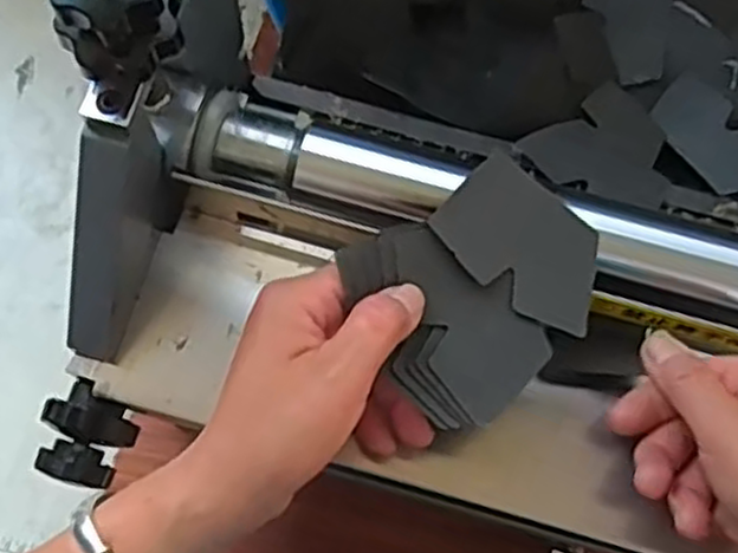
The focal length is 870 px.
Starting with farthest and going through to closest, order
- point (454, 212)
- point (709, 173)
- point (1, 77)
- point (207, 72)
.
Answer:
point (1, 77)
point (709, 173)
point (207, 72)
point (454, 212)

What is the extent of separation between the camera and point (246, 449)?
31.3 cm

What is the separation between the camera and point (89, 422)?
1.355ft

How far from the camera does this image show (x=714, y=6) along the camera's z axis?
1.764 feet

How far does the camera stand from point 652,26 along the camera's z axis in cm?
54.6

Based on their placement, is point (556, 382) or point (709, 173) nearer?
point (556, 382)

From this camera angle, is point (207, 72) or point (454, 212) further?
point (207, 72)

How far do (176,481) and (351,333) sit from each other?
3.34 inches

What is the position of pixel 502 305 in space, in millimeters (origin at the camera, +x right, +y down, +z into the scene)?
(57, 12, 368)

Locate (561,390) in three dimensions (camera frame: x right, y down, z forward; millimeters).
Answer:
(94, 56, 424)

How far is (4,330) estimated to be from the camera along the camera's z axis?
61.0 centimetres

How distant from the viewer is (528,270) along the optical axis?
37.2 cm

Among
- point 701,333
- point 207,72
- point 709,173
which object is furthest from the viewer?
point 709,173

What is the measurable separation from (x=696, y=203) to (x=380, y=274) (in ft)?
0.758

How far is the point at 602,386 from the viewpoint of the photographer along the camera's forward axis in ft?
1.363

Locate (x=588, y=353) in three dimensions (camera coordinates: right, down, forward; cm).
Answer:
(10.6, 3.7, 41.7)

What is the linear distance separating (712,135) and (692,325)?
7.62 inches

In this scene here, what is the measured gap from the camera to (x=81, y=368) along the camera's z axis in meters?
0.408

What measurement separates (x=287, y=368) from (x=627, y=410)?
163mm

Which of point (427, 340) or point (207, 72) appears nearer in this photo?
point (427, 340)

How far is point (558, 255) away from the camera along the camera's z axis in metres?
0.379

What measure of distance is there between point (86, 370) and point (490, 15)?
13.55 inches

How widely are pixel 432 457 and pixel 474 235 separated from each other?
12.4cm
